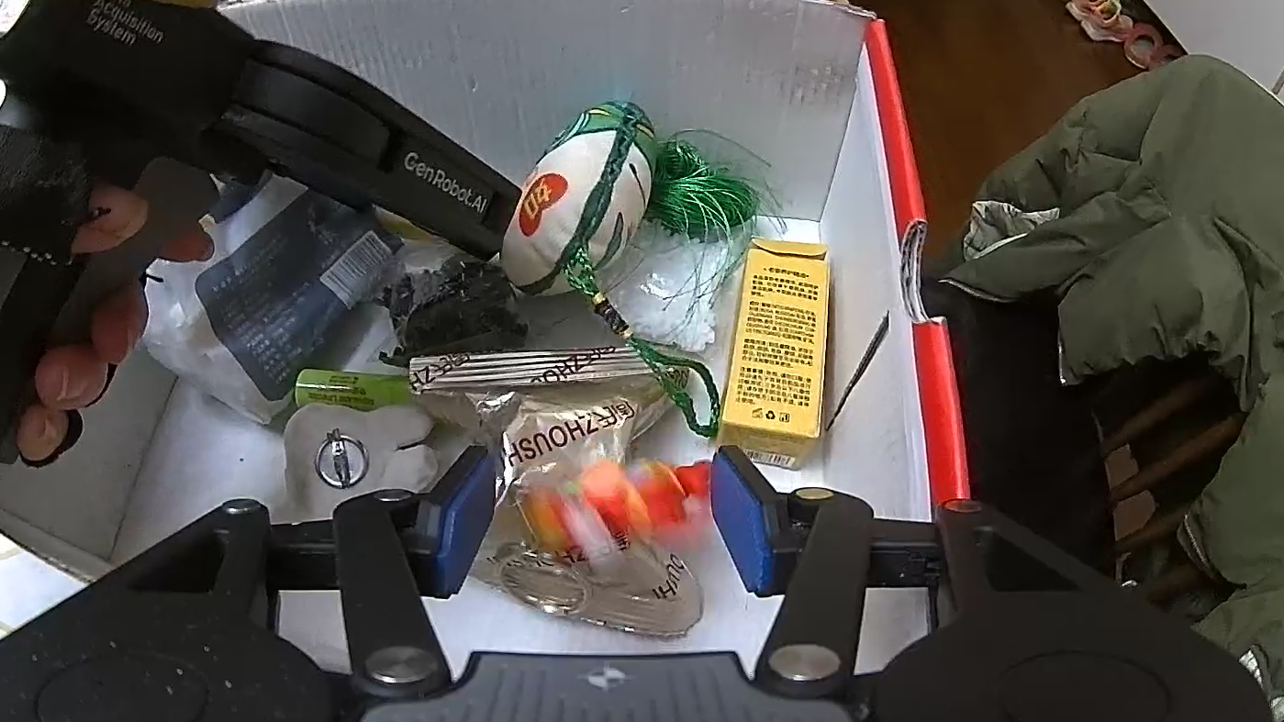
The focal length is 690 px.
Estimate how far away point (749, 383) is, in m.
0.21
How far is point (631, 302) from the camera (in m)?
0.25
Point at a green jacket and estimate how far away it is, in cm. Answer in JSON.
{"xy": [1178, 210], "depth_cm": 38.8}
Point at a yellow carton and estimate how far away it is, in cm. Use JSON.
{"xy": [775, 380], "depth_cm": 21.3}
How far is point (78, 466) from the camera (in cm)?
19.6
